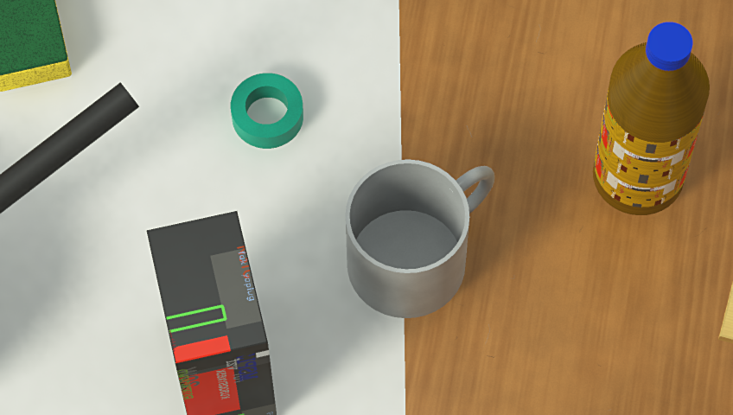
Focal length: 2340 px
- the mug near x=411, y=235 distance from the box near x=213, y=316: 0.2 m
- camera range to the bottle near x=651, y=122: 1.6 m
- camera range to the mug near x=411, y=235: 1.7 m
